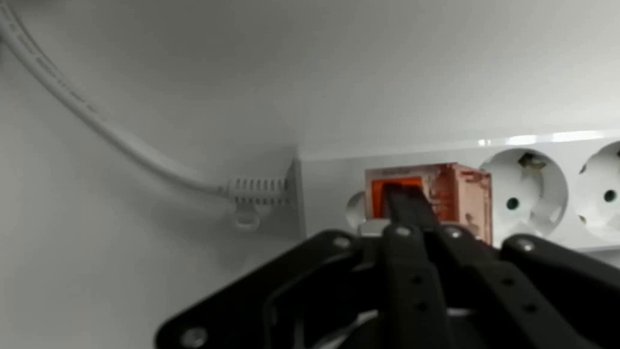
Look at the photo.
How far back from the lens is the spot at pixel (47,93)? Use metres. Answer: about 0.21 m
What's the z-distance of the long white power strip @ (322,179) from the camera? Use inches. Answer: about 7 in
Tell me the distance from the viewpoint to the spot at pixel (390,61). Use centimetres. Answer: about 21 cm
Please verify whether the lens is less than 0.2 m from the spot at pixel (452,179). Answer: yes
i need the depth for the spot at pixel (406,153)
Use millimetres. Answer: about 175 mm
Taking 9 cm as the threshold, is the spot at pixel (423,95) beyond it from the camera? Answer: yes
